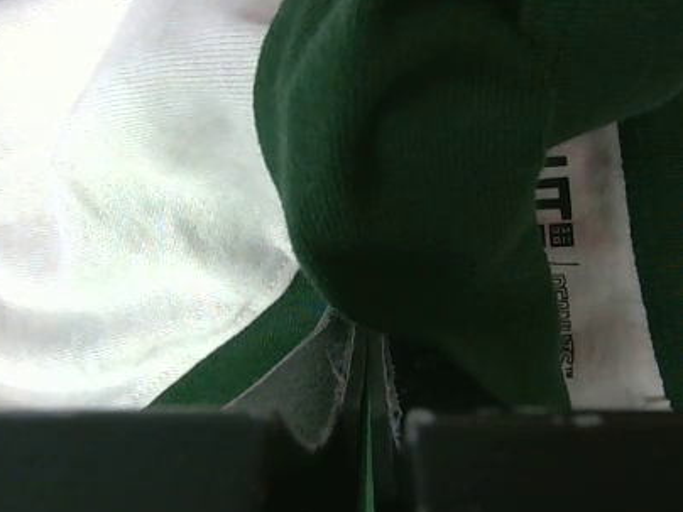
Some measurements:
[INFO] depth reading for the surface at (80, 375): 18.5 centimetres
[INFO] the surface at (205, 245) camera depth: 15.5 centimetres
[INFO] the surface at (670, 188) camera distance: 12.5 centimetres
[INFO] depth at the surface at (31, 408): 19.5 centimetres
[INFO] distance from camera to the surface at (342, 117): 9.3 centimetres
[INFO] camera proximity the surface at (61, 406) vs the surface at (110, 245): the surface at (110, 245)
